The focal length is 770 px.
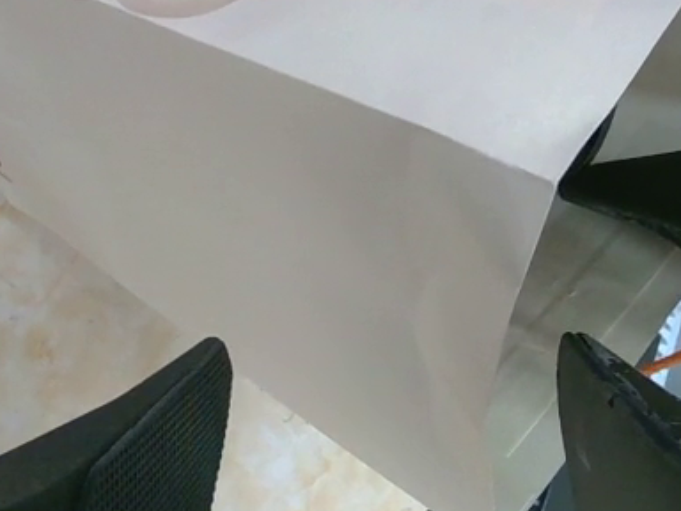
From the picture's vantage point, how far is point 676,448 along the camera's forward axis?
3.40 inches

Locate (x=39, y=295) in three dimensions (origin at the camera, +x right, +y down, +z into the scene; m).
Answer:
(-0.128, 0.017, 0.337)

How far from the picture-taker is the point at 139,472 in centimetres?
9.7

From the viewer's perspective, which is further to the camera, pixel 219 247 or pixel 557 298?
pixel 557 298

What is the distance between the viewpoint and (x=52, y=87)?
0.22 metres

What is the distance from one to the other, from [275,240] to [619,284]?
0.12 m

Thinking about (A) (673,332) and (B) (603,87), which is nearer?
(B) (603,87)

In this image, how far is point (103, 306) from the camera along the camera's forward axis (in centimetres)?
34.8

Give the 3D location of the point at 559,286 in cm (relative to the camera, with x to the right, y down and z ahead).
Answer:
(7.0, 1.0, 24.0)

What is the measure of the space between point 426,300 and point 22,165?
18.2 centimetres

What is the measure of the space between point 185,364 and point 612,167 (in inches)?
6.91

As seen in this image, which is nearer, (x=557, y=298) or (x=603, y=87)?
(x=603, y=87)

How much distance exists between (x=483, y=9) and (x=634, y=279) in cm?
12.9

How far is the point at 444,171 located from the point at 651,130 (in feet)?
0.55

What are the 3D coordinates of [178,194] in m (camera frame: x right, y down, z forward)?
(-0.041, -0.016, 0.199)

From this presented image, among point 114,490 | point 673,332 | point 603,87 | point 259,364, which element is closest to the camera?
point 114,490

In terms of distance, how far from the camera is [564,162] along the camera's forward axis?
0.365ft

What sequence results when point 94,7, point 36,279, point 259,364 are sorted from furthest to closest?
point 36,279
point 259,364
point 94,7

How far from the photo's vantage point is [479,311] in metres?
0.14

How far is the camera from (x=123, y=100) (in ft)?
0.63

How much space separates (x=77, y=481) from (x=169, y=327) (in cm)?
28.3

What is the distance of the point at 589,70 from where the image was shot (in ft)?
0.41

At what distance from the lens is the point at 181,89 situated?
171 millimetres
